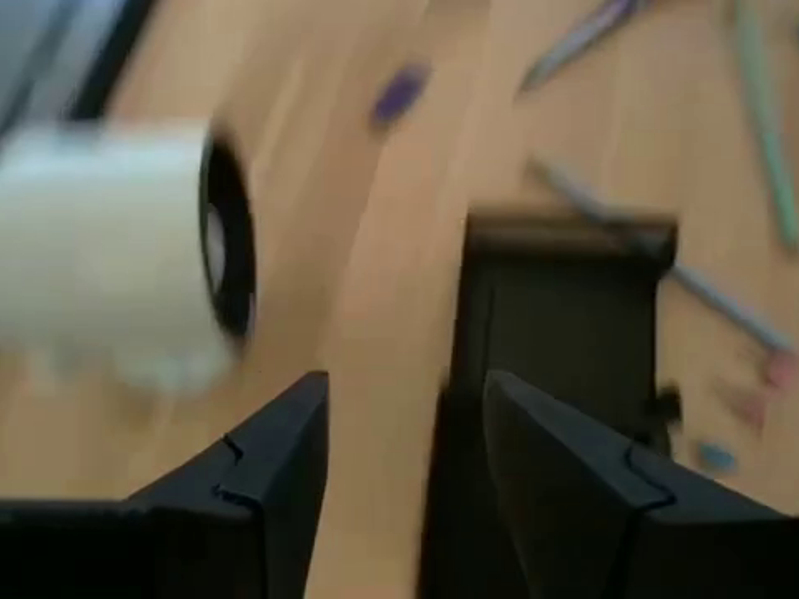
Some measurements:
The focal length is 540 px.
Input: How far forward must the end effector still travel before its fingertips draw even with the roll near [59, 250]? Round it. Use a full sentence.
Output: The axial distance from the jaws to the roll near [59, 250] is 12 centimeters.
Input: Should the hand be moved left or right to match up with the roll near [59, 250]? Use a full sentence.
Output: To line up with the roll near [59, 250], the gripper must shift left.
